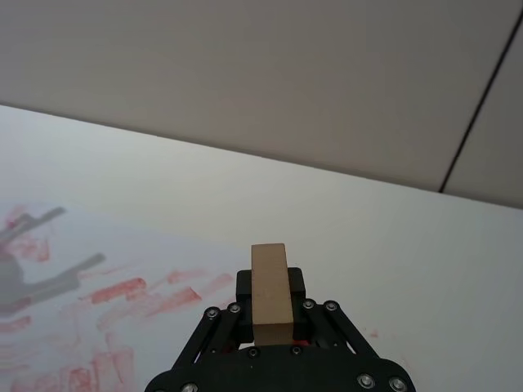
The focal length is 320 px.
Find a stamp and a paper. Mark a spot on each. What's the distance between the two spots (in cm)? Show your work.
Stamp: pixel (270, 274), depth: about 15.5 cm
Paper: pixel (123, 261), depth: about 29.4 cm
Difference in the image plane: about 13.3 cm
Depth difference = 29.4 - 15.5 = 13.9 cm
Total distance = sqrt(difference in the image plane^2 + depth difference^2) = sqrt(13.3^2 + 13.9^2) = 19.2 cm
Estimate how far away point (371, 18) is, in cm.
30.2
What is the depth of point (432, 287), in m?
0.275
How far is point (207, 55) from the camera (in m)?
0.383
